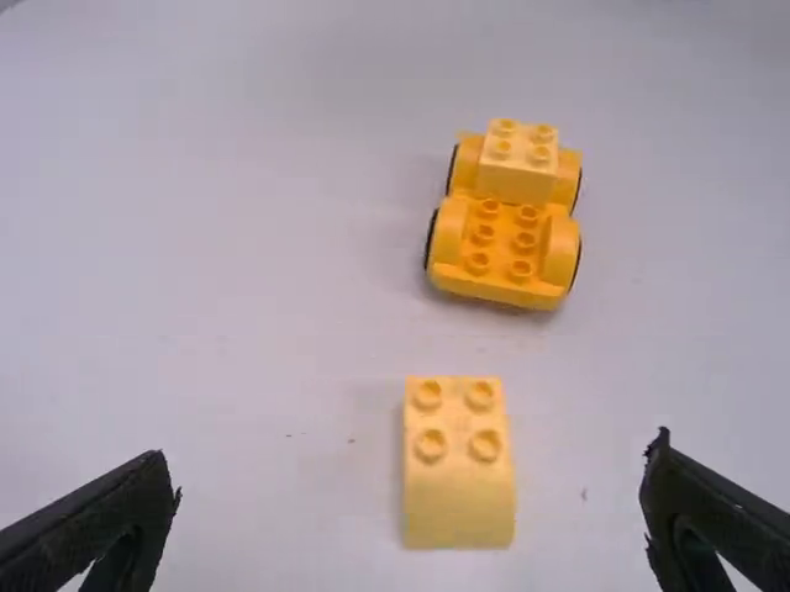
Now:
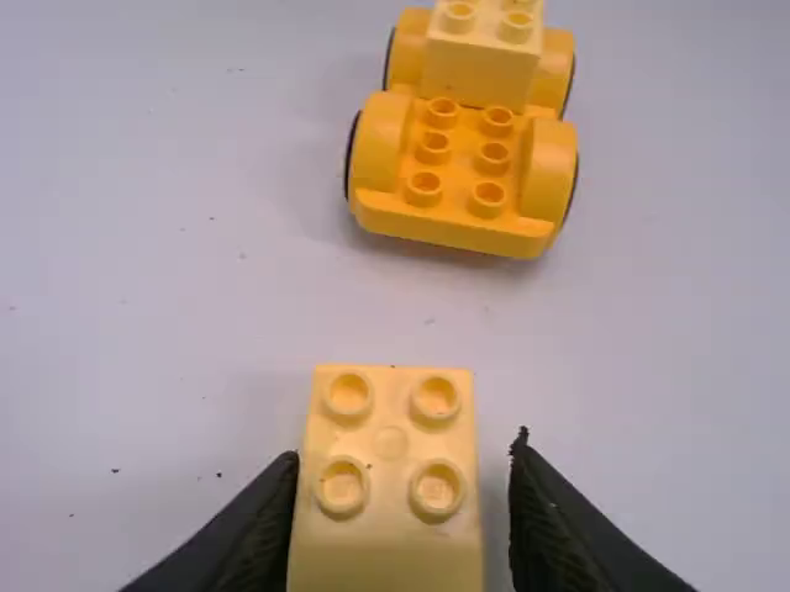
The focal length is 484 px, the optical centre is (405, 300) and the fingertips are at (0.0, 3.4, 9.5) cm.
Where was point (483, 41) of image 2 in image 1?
[517, 165]
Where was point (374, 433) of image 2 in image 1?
[445, 415]
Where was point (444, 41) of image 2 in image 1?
[491, 165]
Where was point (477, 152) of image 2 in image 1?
[513, 238]
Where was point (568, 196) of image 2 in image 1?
[574, 269]
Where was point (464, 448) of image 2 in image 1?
[501, 422]
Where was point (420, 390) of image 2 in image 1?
[471, 390]
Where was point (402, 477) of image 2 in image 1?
[465, 439]
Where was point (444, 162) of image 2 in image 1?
[492, 245]
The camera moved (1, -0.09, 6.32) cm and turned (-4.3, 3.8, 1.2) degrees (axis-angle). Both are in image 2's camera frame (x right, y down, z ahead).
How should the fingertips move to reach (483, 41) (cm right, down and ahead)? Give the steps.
Match in image 1: (517, 165)
Lens distortion: small
Corrected for the turn = (517, 165) rotated by (4.3, -3.8, -1.2) degrees = (483, 125)
Parallax in y = 125 - 41 = 84 px
Pixels from centre = 125 - 300 = -175 px
Depth = (focal length × move down - pixels from centre × move ahead) / parallax = (484 × (-0.09) - (-175) × 6.32) / 84 = (-43.56 - (-1106)) / 84 = 1062.44 / 84 = 12.6 cm
Right of the camera = (x - centre x) × depth / focal length = (483 - 405) × 12.6 / 484 = 2.0 cm
Down from the camera = (y - centre y) × depth / focal length = (41 - 300) × 12.6 / 484 = -6.7 cm
Offset = (right, down, depth) - fingertips = (2.0, -6.7, 12.6) - (0.0, 3.4, 9.5) = (2.0, -10.1, 3.1) cm
If I closed now, would that point be between the fingertips? no
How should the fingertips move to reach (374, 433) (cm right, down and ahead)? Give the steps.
Match in image 1: (445, 415)
Lens distortion: small
Corrected for the turn = (445, 415) rotated by (4.3, -3.8, -1.2) degrees = (414, 376)
Parallax in y = 376 - 433 = -57 px
Pixels from centre = 376 - 300 = 76 px
Depth = (focal length × move down - pixels from centre × move ahead) / parallax = (484 × (-0.09) - 76 × 6.32) / (-57) = (-43.56 - 480.32) / (-57) = -523.88 / (-57) = 9.2 cm
Right of the camera = (x - centre x) × depth / focal length = (374 - 405) × 9.2 / 484 = -0.6 cm
Down from the camera = (y - centre y) × depth / focal length = (433 - 300) × 9.2 / 484 = 2.5 cm
Offset = (right, down, depth) - fingertips = (-0.6, 2.5, 9.2) - (0.0, 3.4, 9.5) = (-0.6, -0.9, -0.3) cm
If I closed now, would that point be between the fingertips? yes
